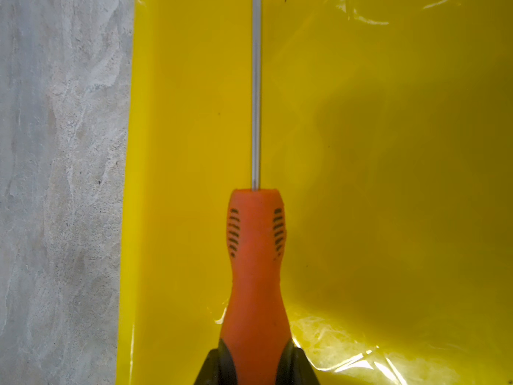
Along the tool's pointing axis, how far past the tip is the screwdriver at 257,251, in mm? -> It's 7 mm.
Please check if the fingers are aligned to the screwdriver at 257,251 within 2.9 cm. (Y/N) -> N
